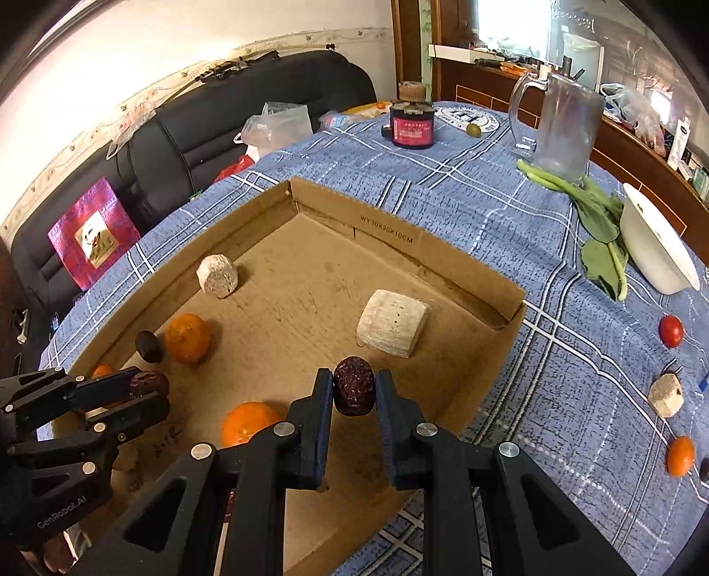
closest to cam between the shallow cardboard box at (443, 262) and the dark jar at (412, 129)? the shallow cardboard box
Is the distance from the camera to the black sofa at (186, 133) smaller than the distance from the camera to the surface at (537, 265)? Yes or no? no
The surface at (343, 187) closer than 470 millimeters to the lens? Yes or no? yes
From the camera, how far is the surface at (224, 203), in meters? approx. 0.257 meters
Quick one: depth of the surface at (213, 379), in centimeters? approx. 15.1 centimeters
